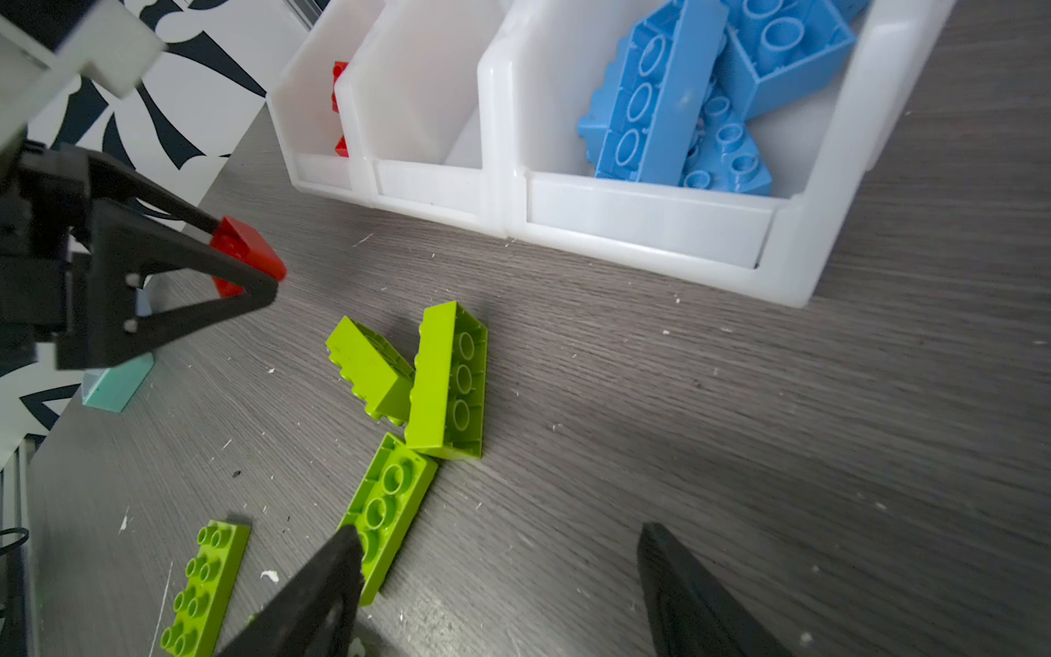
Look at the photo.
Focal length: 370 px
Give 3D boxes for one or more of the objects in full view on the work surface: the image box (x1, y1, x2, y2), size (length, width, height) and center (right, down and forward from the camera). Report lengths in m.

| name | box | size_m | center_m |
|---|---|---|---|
| green toy brick | [405, 302, 488, 460] | [0.063, 0.020, 0.032] | [-0.033, 0.026, 0.173] |

